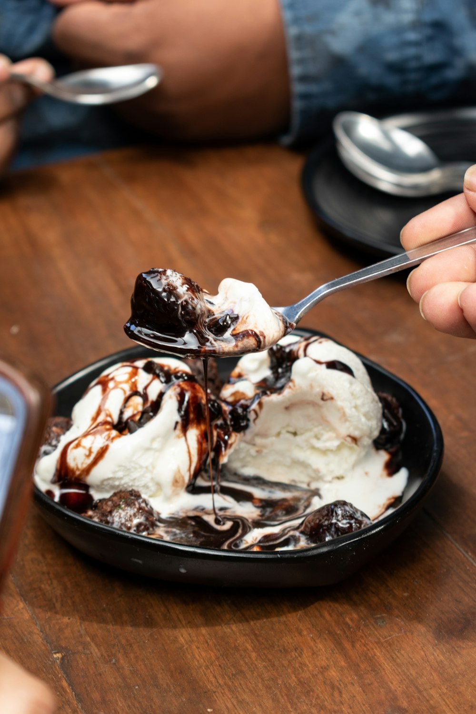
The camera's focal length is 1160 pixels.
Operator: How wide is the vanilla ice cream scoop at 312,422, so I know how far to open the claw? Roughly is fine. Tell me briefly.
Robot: Something like 58 mm.
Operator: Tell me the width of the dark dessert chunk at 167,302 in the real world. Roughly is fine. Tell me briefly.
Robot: Around 25 mm, I'd say.
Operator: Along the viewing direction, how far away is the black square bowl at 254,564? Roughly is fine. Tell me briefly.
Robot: 360 mm from the camera.
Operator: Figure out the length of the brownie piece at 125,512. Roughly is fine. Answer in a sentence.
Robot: I make the brownie piece at 125,512 about 24 mm.
